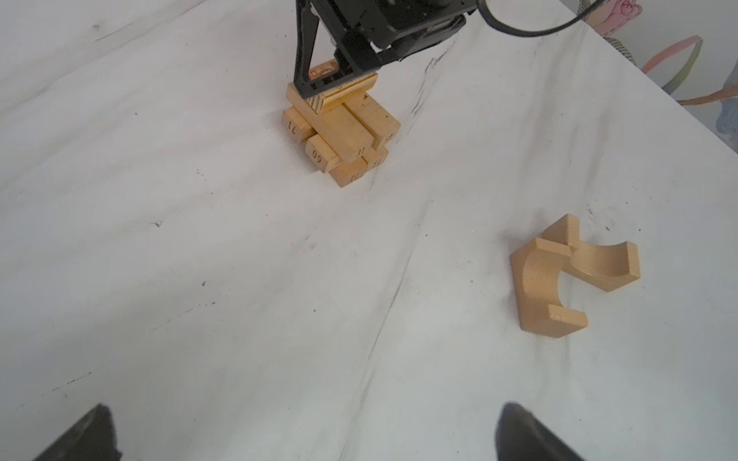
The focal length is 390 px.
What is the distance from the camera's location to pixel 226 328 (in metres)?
0.237

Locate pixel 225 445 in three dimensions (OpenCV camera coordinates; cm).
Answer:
(-8.0, 11.0, 21.1)

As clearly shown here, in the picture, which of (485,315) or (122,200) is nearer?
(122,200)

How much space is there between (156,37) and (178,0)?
6.1 centimetres

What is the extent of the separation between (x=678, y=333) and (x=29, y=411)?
0.455 m

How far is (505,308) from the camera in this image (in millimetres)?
315

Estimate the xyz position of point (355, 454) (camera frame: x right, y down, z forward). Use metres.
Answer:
(-0.010, 0.119, 0.233)

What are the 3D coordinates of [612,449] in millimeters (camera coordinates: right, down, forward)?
(154, 132, 292)

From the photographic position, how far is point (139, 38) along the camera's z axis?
1.043 feet

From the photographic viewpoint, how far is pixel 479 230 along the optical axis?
343 mm

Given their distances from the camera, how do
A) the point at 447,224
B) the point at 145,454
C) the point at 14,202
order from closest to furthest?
the point at 145,454, the point at 14,202, the point at 447,224

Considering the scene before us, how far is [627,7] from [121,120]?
69.2 cm

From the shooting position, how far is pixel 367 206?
0.316 meters

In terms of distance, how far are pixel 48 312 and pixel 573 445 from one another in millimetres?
335

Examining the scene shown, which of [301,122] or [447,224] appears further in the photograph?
[447,224]

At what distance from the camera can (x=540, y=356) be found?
0.306 m

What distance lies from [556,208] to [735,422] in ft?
0.597

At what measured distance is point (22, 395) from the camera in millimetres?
185

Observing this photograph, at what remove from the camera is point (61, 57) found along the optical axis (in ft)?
0.924

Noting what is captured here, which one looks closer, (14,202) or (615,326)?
(14,202)

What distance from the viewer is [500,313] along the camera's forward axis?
312 mm

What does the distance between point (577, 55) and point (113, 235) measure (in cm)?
56.3

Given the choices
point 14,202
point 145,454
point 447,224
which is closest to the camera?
point 145,454
